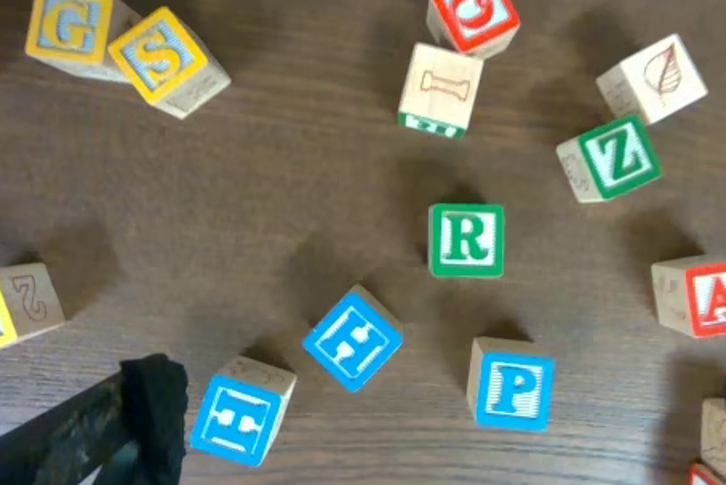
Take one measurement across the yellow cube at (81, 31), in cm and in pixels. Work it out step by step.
Actual span ≈ 3.3 cm
Edges: (31, 22), (115, 38)
Span in the image = √((115 - 31)² + (38 - 22)²) = 86 px
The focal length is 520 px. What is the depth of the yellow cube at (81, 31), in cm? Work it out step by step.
Depth = focal length × actual span / span in the image = 520 × 3.3 / 86 = 20.0 cm
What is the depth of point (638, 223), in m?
0.254
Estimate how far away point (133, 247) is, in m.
0.237
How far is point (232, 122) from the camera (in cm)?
24.3
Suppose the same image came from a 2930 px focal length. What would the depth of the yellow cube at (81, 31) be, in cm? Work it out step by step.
Depth = focal length × actual span / span in the image = 2930 × 3.3 / 86 = 112.4 cm
